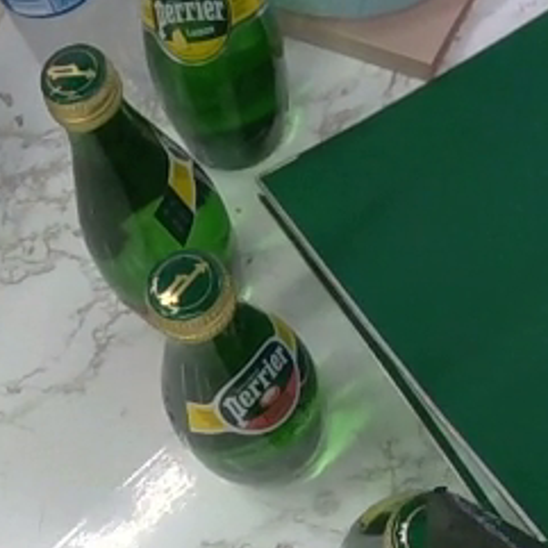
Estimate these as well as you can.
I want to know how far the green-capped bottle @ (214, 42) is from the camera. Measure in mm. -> 401 mm.
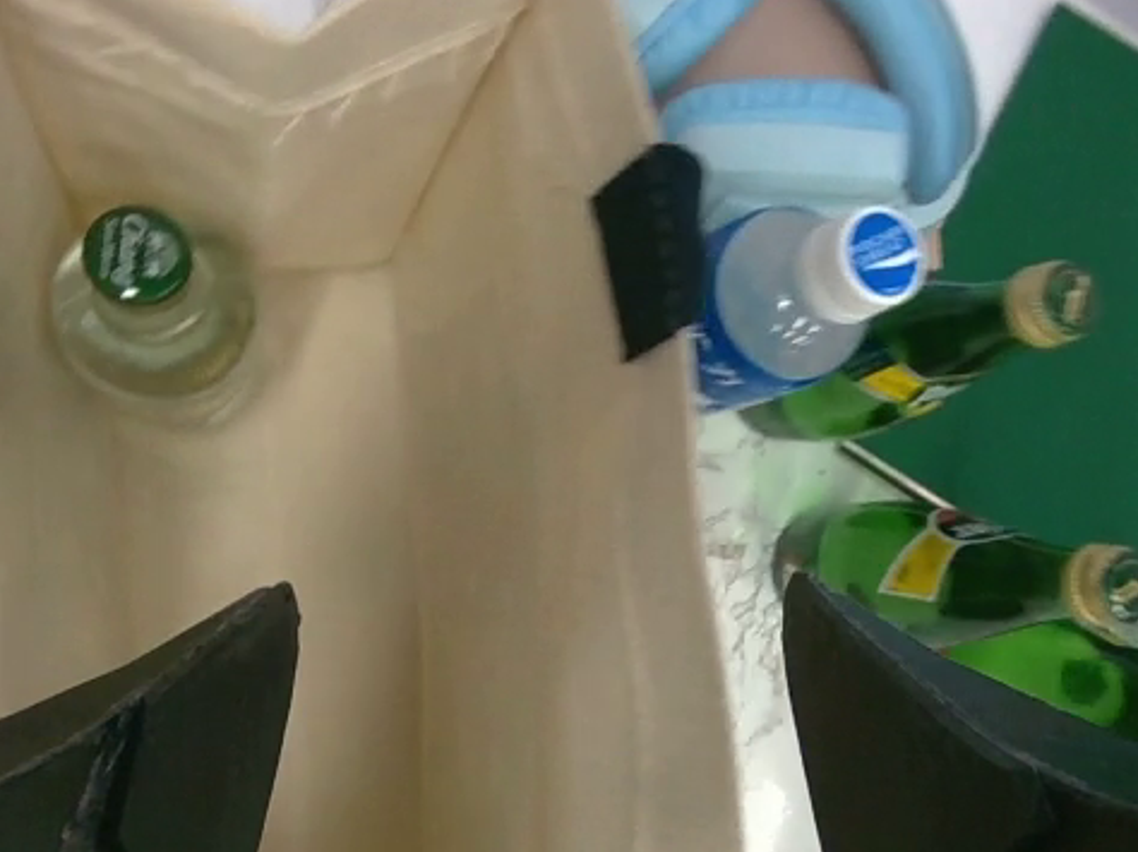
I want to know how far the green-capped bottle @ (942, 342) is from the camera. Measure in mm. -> 356 mm.
